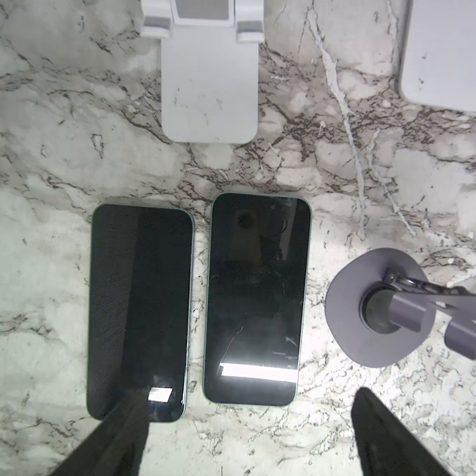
The phone @ (259, 233) within 5.9 centimeters of the fingers' ends?
(1) No
(2) Yes
1
The white stand @ (453, 29) within 40 centimeters of the fingers' ends?
(1) No
(2) Yes
2
